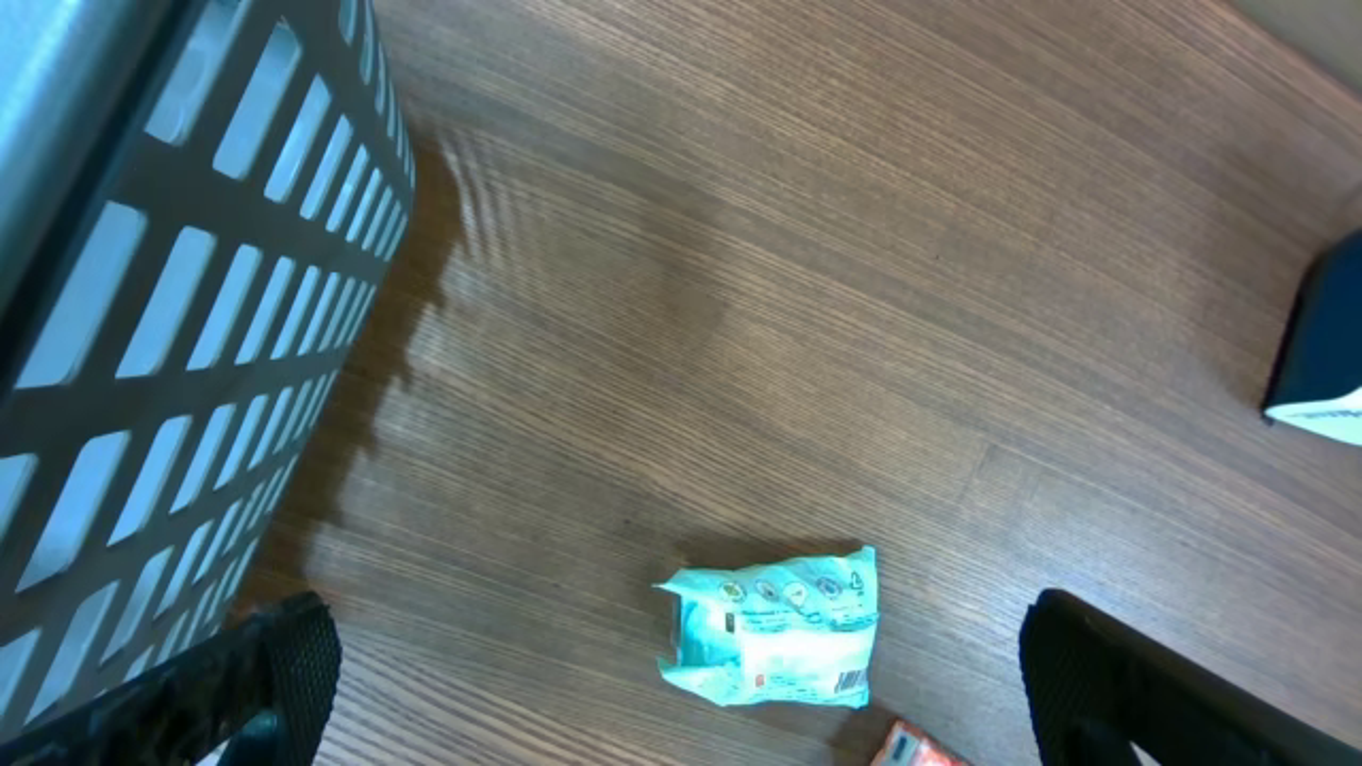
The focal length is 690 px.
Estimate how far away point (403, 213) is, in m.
0.279
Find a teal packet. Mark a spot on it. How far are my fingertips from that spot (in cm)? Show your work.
Where the fingertips would meet: at (676, 629), depth ≈ 9.5 cm
Teal packet: at (777, 620), depth ≈ 31.8 cm
Ahead = object depth - fingertip depth = 31.8 - 9.5 = 22.3 cm
Right of the fingertips ≈ 4.4 cm
Down from the fingertips ≈ 7.5 cm
Distance = sqrt(ahead^2 + right^2 + down^2) = sqrt(22.3^2 + 4.4^2 + 7.5^2) = 23.9 cm
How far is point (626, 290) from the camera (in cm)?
33.6
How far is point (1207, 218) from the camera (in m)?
0.386
